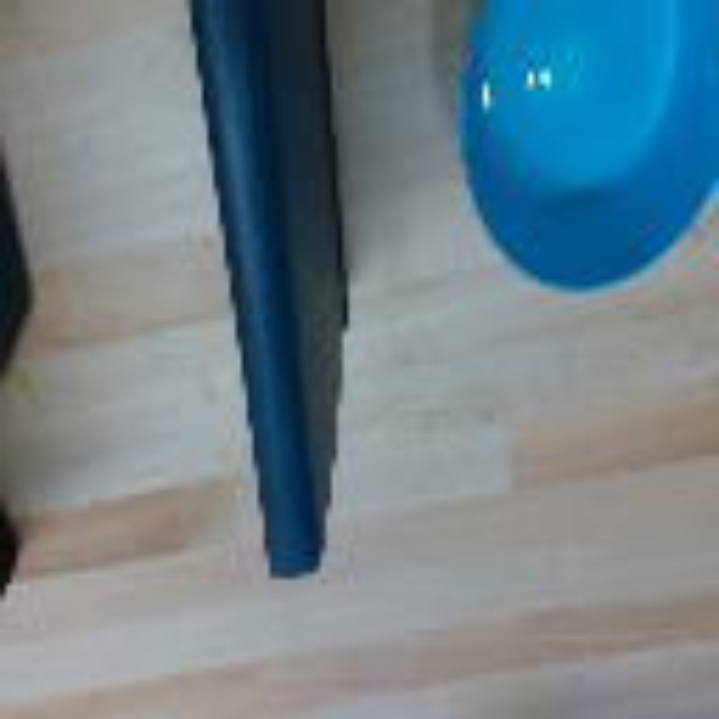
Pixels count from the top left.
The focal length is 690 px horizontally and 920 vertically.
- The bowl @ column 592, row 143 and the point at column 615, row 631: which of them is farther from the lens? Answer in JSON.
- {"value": "point at column 615, row 631"}
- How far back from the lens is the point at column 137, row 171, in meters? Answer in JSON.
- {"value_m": 0.334}
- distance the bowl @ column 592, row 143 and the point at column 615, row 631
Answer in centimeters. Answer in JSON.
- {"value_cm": 24.1}
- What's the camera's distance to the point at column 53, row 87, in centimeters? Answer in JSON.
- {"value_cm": 32.0}
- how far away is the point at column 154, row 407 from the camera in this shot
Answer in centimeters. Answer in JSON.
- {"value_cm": 38.2}
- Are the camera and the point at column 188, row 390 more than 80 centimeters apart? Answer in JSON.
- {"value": false}
